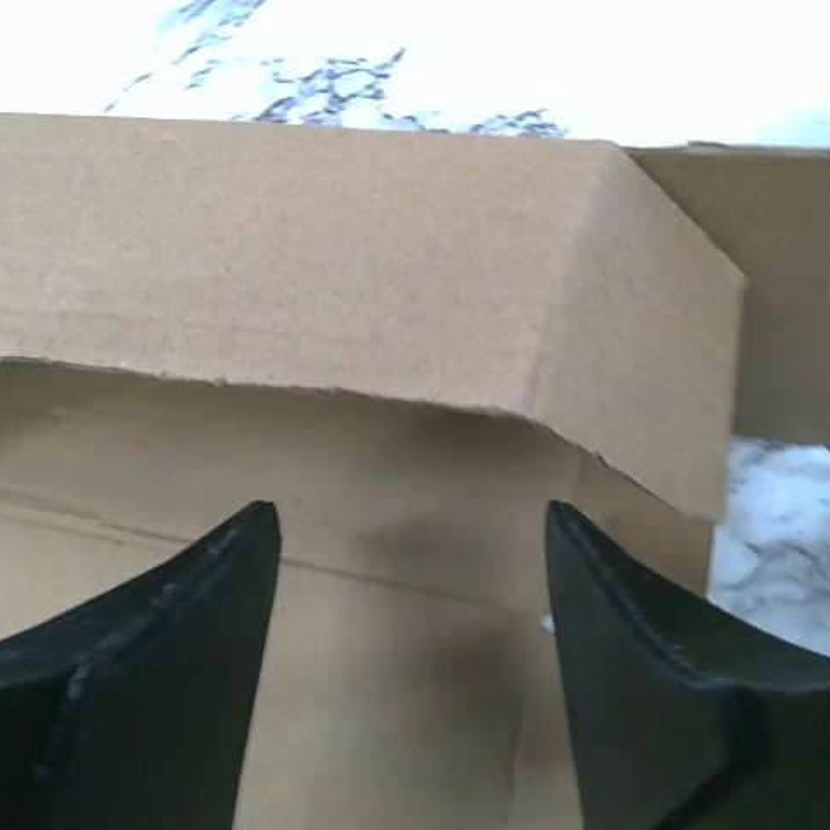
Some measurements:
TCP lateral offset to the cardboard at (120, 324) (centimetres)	left: 3.6
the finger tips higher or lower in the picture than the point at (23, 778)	higher
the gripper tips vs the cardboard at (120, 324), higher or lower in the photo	lower
